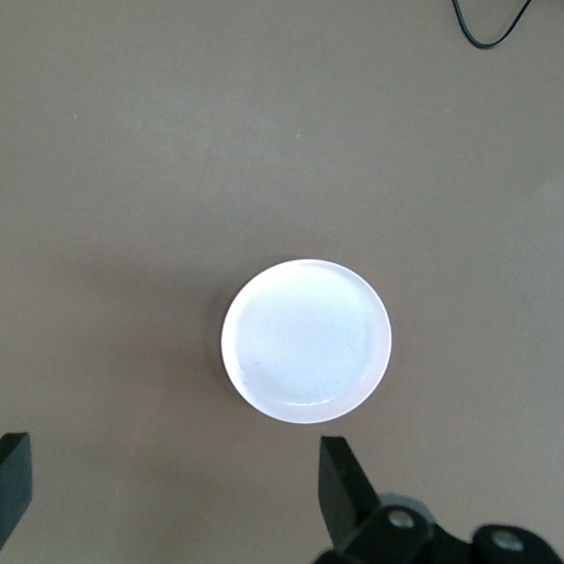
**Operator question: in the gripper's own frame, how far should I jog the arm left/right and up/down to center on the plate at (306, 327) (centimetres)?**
11.9 right and 5.0 down

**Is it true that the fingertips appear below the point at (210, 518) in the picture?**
no

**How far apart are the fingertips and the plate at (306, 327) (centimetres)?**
40.4

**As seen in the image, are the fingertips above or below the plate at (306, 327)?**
below

